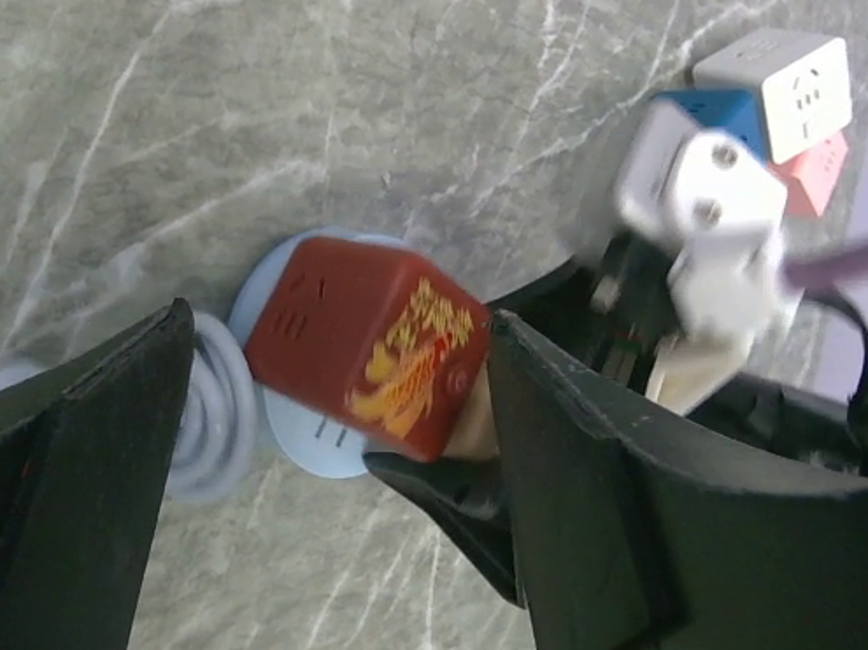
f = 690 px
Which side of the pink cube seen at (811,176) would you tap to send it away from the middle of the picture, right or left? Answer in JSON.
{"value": "left"}
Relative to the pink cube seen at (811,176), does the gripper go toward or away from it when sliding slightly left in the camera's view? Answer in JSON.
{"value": "away from"}
